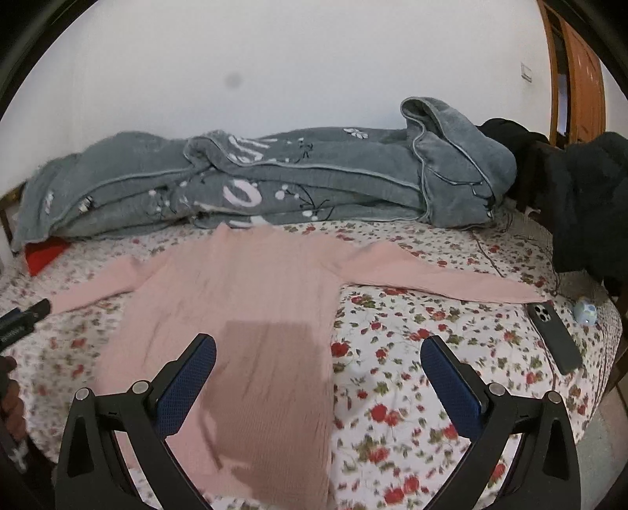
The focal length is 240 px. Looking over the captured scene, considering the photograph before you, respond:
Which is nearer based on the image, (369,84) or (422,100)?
(422,100)

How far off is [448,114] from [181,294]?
786 millimetres

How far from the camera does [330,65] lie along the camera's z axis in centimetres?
63.8

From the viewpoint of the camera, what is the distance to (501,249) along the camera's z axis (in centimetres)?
47.8

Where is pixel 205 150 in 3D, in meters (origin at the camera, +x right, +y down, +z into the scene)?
(-0.297, -0.305, 0.533)

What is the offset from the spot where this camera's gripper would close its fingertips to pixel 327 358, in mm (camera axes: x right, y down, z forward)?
(9, 67, 131)

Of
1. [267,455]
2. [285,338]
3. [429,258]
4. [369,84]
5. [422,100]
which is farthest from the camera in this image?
[369,84]

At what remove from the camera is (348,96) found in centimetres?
70.7

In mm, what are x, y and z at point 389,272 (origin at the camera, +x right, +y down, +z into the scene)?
(118, 8, 393)

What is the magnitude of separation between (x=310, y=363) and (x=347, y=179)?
42.8cm

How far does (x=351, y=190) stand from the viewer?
21.69 inches

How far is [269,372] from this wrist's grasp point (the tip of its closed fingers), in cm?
15.0

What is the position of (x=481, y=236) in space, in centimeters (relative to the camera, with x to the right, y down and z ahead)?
(43.1, -8.1, 53.6)

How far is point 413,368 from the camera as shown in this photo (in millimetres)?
236

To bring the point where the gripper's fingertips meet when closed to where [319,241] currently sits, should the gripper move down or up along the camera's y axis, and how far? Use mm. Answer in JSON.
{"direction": "up", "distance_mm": 89}

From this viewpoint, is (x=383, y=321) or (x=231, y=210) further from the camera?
(x=231, y=210)

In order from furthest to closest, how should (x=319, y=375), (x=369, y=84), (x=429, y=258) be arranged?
(x=369, y=84)
(x=429, y=258)
(x=319, y=375)

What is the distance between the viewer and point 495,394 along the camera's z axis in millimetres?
58

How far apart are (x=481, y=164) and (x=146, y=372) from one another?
792 mm

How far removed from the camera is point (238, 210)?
1.827 feet

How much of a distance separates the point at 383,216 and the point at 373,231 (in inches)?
2.80

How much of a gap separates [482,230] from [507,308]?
35.2cm

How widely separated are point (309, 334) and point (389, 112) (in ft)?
2.771

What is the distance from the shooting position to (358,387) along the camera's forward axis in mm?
228

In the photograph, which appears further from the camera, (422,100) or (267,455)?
(422,100)

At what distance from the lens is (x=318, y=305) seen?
1.104 feet

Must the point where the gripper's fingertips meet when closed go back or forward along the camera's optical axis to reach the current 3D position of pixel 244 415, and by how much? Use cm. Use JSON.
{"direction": "forward", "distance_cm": 7.4}
